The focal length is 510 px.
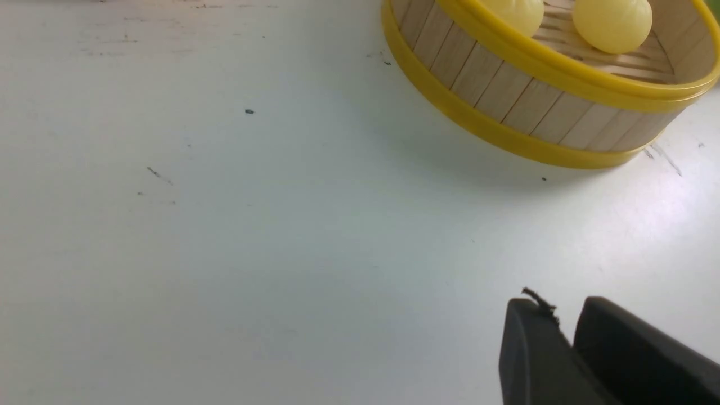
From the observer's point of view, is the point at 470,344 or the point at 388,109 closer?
the point at 470,344

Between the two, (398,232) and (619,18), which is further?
(619,18)

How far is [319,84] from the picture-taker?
303 mm

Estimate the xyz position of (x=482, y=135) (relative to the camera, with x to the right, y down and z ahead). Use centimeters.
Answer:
(7.4, -4.6, 31.7)

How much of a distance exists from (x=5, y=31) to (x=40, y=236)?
0.125 m

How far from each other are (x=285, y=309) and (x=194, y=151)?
3.61 inches

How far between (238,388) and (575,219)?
0.214 m

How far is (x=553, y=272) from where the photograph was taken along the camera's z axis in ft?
0.896

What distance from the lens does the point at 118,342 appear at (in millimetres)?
190

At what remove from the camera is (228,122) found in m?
0.265

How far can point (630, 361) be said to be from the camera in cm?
9.2

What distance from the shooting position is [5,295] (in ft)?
0.614

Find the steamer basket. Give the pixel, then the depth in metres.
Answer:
(505, 79), 0.286 metres

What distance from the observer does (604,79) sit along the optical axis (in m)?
0.271

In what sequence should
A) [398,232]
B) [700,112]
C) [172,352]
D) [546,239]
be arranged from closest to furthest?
1. [172,352]
2. [398,232]
3. [546,239]
4. [700,112]

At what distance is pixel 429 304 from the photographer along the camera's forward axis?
0.239 meters

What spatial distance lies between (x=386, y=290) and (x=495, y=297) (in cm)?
5.8

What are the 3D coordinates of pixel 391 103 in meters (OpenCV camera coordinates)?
(0.018, -0.065, 0.313)
